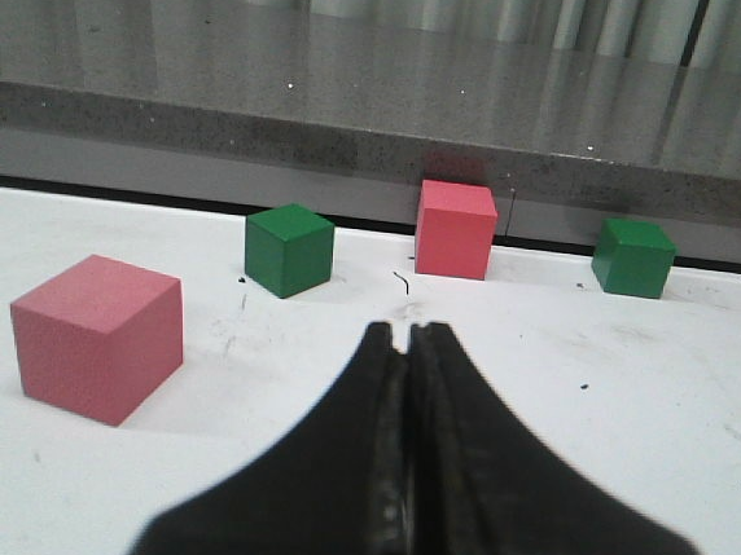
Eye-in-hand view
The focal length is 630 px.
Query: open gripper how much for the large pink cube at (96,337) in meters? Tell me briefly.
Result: About 0.09 meters.
